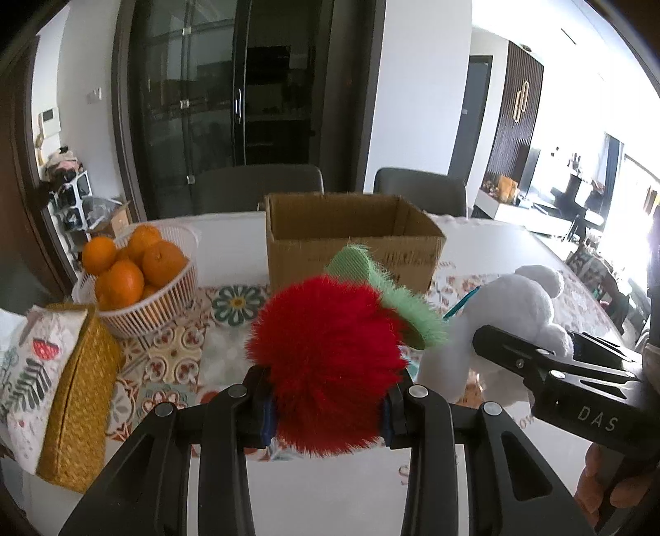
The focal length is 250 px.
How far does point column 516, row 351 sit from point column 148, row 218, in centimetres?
200.7

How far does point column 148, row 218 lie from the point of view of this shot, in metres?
1.466

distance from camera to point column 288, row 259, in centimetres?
28.2

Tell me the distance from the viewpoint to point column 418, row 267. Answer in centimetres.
33.2

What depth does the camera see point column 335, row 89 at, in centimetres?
125.8

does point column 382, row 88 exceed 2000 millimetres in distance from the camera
nope

